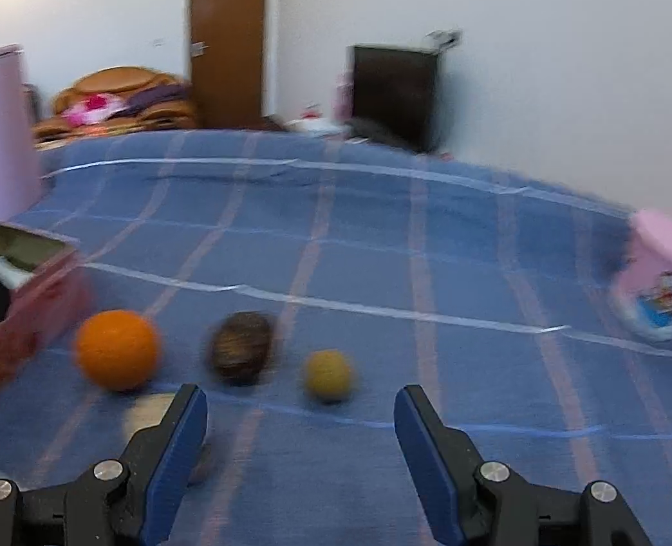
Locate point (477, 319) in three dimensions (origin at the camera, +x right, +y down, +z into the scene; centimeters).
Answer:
(10.0, 3.2, 26.6)

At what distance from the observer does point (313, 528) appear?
0.137 m

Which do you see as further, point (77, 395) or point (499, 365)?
point (499, 365)

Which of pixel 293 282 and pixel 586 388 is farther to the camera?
pixel 293 282

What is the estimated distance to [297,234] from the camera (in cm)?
34.9

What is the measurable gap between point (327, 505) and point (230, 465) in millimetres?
47

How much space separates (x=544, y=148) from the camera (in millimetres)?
1140

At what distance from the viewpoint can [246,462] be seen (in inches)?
6.33

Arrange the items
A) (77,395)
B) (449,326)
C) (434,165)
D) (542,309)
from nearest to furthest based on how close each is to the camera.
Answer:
1. (77,395)
2. (449,326)
3. (542,309)
4. (434,165)

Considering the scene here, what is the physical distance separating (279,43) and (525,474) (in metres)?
4.337

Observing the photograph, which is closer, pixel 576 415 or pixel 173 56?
pixel 576 415

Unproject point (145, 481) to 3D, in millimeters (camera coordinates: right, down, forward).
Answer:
(-38, 42, 65)

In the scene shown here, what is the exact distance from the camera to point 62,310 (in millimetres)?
212

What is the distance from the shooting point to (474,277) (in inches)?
12.43

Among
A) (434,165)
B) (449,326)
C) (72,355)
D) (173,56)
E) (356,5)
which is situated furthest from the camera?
(173,56)

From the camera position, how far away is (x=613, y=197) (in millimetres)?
924

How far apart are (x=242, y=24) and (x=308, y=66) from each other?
4.403 feet

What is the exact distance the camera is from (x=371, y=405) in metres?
0.197

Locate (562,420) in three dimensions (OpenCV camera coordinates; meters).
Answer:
(0.130, 0.081, 0.187)

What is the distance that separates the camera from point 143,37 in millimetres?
3181

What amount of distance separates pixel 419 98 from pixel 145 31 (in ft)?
10.847

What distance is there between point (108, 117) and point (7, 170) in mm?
3101

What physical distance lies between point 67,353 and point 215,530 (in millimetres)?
148
